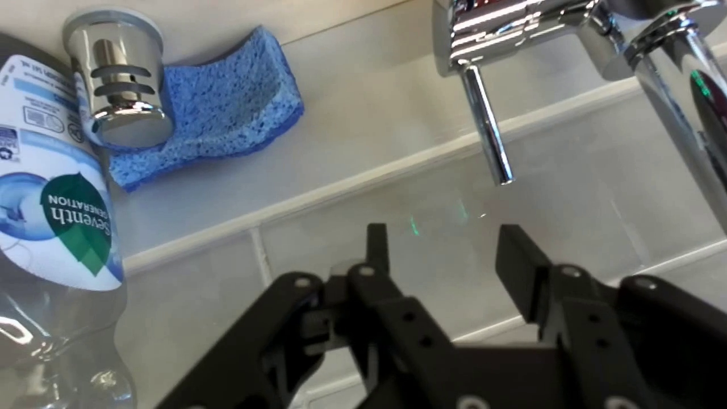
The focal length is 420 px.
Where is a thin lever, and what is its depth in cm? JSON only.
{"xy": [488, 129], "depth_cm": 20.2}
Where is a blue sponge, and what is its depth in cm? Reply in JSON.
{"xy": [235, 95], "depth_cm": 23.1}
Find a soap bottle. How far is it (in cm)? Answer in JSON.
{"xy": [64, 371], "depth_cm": 17.0}
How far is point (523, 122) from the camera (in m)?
0.248
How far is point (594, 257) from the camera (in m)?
0.230
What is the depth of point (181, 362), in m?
0.233
